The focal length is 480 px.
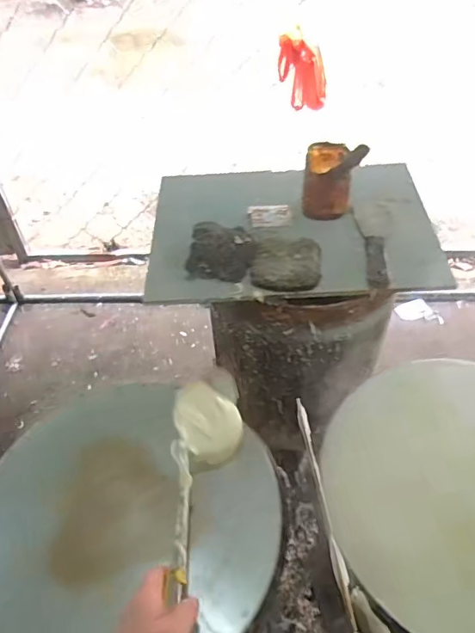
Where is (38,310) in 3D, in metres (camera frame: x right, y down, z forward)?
(-0.860, -0.024, 2.073)

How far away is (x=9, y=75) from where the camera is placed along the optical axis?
204.8cm

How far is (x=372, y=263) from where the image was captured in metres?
0.762

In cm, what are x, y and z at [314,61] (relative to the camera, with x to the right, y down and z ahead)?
(27.6, -91.5, 172.0)

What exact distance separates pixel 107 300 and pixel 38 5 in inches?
47.21

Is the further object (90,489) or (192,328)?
(192,328)

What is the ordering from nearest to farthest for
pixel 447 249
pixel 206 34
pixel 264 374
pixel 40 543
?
pixel 40 543, pixel 264 374, pixel 206 34, pixel 447 249

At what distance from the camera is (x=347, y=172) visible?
2.572 ft

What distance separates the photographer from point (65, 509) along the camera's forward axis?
2.068 feet

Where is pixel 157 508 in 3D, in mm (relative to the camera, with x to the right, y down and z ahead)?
(-106, 254, 635)

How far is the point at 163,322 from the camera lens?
76.84 inches

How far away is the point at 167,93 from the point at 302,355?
1795 mm

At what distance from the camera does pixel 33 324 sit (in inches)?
79.12

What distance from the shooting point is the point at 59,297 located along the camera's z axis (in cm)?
212.3

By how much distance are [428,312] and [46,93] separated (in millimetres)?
1922

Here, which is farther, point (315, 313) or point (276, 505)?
point (315, 313)

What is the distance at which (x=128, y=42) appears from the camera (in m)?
2.038

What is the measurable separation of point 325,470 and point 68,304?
1.680 meters

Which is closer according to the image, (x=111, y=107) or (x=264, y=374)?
(x=264, y=374)

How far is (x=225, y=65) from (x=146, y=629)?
2.103m

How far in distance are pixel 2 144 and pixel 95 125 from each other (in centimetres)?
43.3

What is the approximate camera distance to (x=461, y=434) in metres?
0.632

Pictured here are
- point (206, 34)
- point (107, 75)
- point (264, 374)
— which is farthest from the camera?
point (107, 75)
